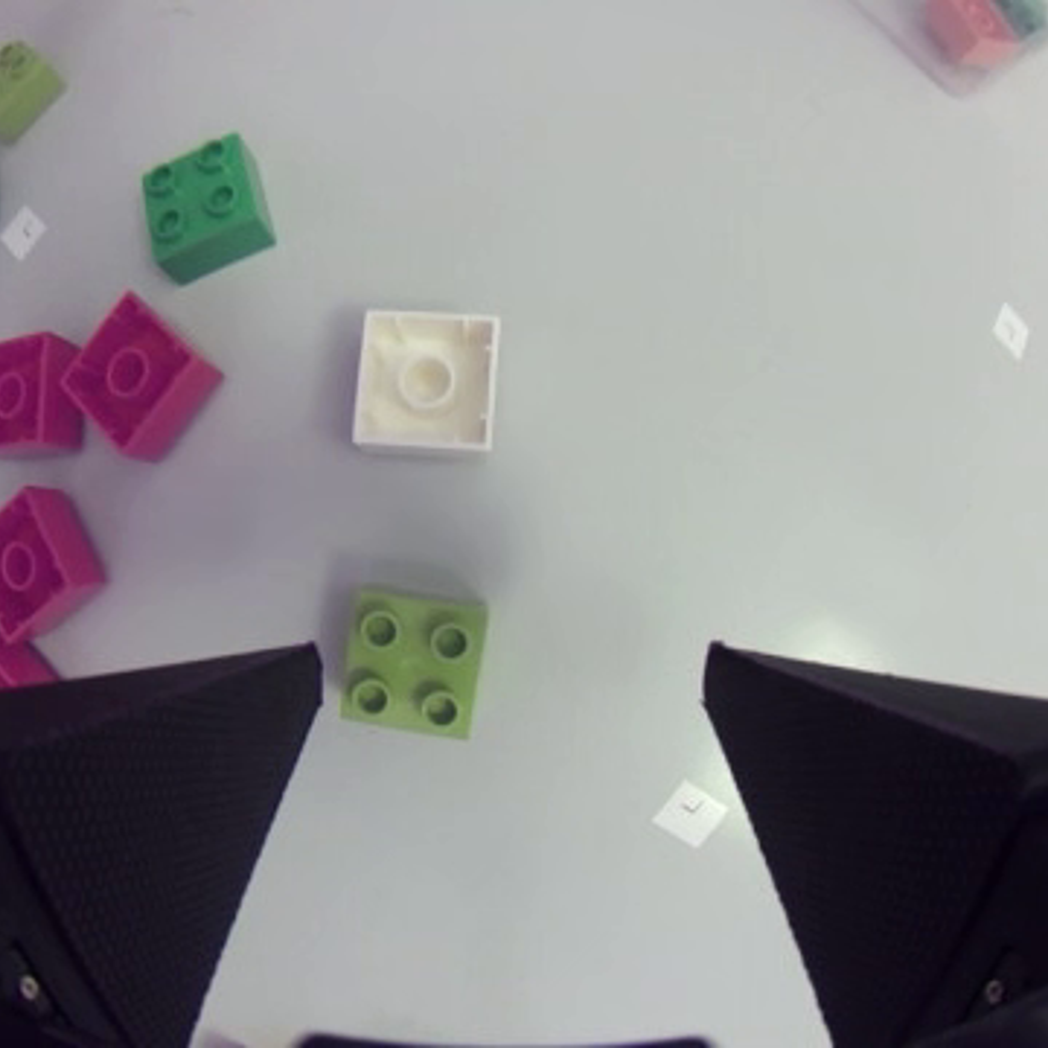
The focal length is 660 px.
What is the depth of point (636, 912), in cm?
16.4
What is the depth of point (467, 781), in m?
0.165
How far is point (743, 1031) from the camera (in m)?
0.162
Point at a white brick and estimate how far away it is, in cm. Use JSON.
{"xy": [426, 379], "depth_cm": 15.1}
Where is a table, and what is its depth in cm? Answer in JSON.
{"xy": [868, 379], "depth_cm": 17.9}
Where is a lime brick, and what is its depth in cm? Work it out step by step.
Pixel: (414, 662)
Opposite edges: (348, 651), (478, 671)
Size in the image = sqrt((478 - 348)^2 + (671 - 651)^2) = 132 px
Actual size ≈ 3.0 cm
Distance from the camera = focal length * actual size / size in the image = 660 * 3.0 / 132 = 15.0 cm
